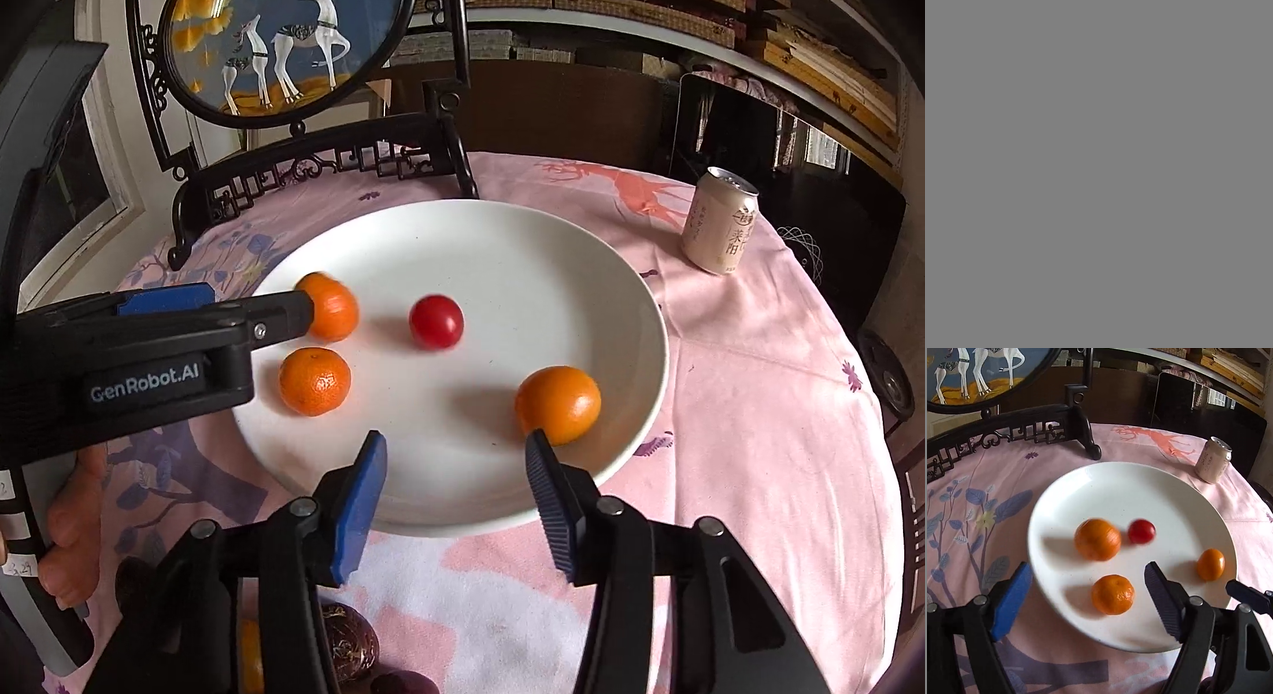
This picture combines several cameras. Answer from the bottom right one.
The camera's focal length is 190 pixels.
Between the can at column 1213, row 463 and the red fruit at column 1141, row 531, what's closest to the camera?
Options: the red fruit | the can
the red fruit
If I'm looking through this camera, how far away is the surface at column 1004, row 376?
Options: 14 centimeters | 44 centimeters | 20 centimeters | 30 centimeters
20 centimeters
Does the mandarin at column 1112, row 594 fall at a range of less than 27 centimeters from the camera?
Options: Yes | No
Yes
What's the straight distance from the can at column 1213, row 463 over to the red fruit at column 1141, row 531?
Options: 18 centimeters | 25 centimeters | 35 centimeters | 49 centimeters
25 centimeters
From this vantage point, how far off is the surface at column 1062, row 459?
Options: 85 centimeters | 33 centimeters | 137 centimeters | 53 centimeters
33 centimeters
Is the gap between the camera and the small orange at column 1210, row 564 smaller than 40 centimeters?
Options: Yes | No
Yes
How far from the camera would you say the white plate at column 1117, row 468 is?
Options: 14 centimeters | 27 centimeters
27 centimeters
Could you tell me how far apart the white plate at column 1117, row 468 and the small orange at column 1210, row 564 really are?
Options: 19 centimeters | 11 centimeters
19 centimeters
